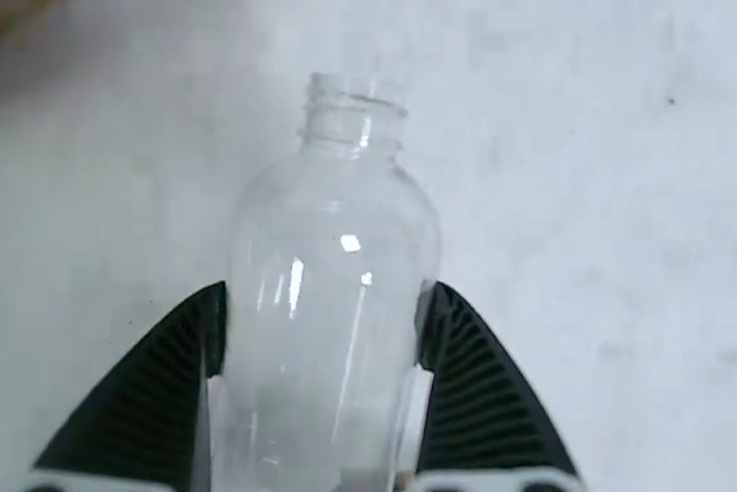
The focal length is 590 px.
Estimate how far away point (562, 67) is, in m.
0.17
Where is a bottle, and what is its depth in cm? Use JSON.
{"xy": [335, 256], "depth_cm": 12.9}
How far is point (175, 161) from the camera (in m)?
0.18
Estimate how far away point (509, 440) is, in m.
0.09
